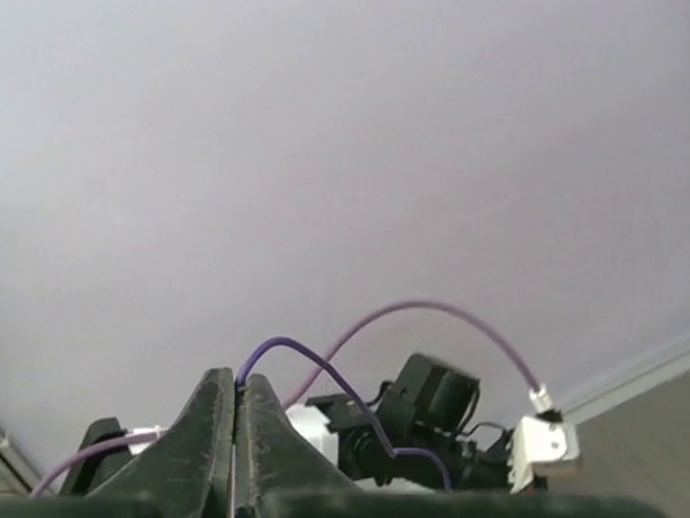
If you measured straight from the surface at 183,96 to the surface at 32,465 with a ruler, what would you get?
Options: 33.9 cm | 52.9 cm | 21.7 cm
52.9 cm
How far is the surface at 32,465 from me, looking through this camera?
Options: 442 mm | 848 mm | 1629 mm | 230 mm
848 mm
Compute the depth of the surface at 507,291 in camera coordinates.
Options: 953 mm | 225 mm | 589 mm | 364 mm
953 mm
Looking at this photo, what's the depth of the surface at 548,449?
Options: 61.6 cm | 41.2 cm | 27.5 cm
61.6 cm
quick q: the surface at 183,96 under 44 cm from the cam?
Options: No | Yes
No
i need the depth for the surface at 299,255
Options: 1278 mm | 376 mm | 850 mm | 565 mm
850 mm
